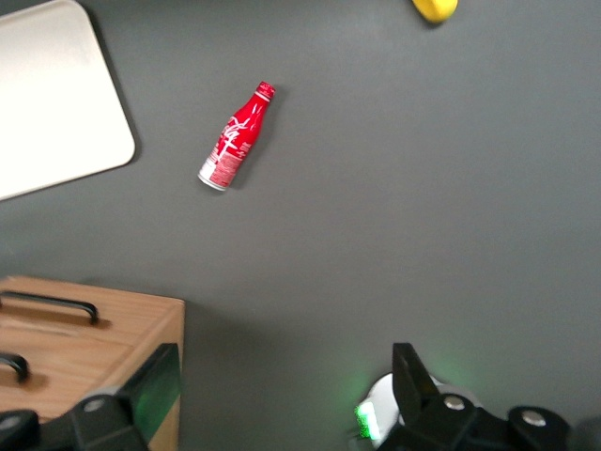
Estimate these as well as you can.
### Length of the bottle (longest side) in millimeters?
188 mm

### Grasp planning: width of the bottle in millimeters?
49 mm

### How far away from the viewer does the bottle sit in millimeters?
571 mm

